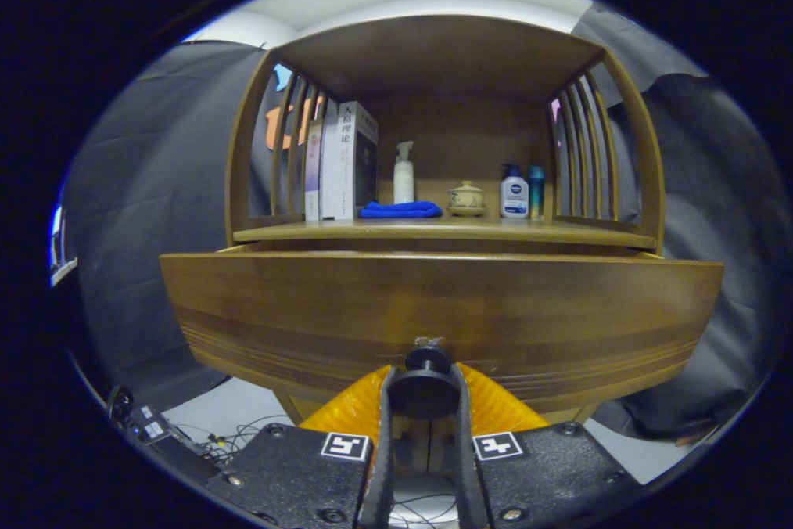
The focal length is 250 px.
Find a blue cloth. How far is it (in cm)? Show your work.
Position in the image: (418, 209)
Opposite edges: (362, 210), (440, 209)
Span in the image = sqrt((440 - 362)^2 + (210 - 209)^2) = 78 px
Physical span: about 14.0 cm
Depth = focal length * physical span / span in the image = 250 * 14.0 / 78 = 44.9 cm
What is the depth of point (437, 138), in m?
0.515
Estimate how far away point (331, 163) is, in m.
0.396
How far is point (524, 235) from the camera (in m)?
0.226
